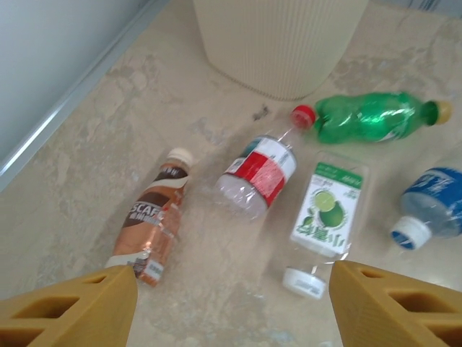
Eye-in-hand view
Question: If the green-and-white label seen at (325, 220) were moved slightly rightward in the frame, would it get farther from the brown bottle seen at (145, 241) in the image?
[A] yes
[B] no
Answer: A

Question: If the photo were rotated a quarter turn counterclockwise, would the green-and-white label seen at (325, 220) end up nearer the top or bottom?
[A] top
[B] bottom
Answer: A

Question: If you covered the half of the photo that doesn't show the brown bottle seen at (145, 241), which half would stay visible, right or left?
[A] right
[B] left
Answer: B

